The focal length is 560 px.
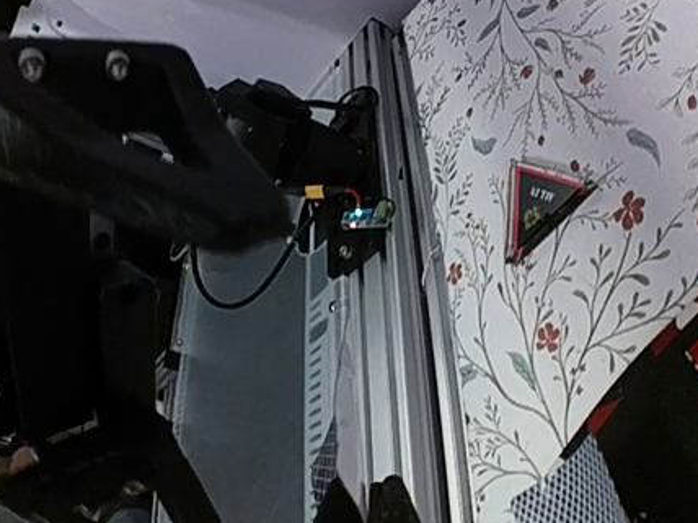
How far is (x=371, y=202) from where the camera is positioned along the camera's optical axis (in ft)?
1.480

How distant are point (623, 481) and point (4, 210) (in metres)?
0.244

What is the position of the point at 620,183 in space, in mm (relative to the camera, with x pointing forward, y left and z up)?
(260, -139, 38)

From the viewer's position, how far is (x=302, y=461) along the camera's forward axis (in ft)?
1.420

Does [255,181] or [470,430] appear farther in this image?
[470,430]

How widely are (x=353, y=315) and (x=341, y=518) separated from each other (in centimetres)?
36.1

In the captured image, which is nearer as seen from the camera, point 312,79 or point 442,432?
point 442,432

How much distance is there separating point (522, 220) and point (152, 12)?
1.705 ft

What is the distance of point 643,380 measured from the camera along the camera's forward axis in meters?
0.217

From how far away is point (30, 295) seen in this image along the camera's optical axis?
130mm

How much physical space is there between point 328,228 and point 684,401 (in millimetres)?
358

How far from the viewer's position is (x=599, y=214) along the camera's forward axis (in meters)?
0.267

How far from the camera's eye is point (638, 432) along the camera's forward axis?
0.210 meters

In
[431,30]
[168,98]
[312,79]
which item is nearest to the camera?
[168,98]

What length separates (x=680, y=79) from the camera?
239mm

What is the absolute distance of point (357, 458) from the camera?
1.223 feet

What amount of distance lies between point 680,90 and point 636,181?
0.054m

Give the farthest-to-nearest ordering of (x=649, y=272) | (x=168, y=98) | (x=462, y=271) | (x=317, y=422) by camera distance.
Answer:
(x=317, y=422) > (x=462, y=271) > (x=649, y=272) > (x=168, y=98)

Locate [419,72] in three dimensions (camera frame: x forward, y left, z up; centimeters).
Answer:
(47.1, -6.3, 16.7)

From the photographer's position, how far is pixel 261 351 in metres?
0.564

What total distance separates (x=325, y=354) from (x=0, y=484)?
0.339 meters

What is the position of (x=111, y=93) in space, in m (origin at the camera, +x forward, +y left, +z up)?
(0.114, 0.054, 0.037)

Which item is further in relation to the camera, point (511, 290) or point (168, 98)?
point (511, 290)
